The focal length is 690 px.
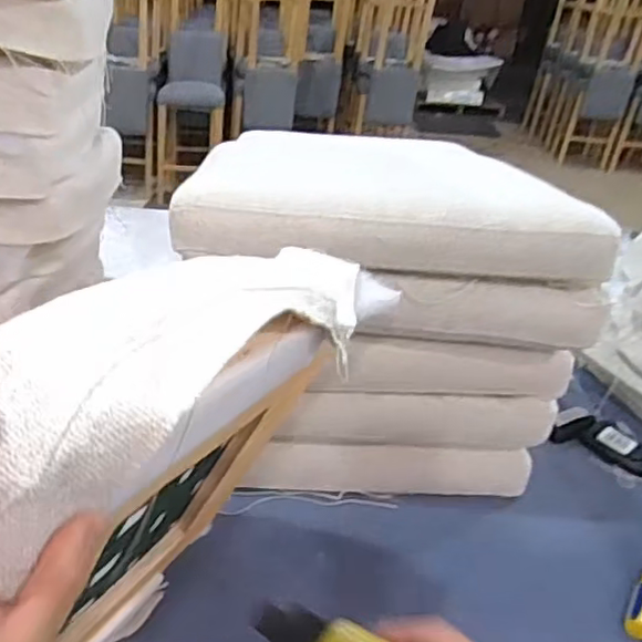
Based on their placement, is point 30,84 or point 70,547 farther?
point 30,84

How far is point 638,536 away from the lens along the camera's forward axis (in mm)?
1007

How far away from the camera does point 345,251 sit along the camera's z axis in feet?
2.64

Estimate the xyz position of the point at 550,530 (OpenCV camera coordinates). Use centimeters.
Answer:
(31.8, 30.1, 100.9)

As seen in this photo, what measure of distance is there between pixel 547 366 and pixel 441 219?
0.917 feet

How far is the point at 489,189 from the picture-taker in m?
0.91

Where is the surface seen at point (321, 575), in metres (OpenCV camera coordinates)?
(-0.001, 0.324, 0.854)

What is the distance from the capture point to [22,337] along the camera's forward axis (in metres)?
0.29

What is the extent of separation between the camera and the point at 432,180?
3.122ft

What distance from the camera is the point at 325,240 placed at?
796 mm

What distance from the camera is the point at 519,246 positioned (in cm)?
83.5

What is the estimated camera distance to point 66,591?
0.870 feet

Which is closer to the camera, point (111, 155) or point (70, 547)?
point (70, 547)

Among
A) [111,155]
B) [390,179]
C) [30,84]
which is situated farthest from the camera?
[111,155]

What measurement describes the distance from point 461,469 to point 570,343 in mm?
231

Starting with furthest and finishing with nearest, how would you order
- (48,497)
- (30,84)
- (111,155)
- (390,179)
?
(111,155) > (390,179) > (30,84) > (48,497)

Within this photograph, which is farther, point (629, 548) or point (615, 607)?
point (629, 548)

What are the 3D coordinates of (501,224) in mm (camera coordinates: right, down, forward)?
(191, -101, 815)

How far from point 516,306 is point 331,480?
0.34 m

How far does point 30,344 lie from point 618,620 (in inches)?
32.01

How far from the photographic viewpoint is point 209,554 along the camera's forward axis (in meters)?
0.85

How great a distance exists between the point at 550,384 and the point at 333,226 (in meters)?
0.40

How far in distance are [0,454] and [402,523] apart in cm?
80.6
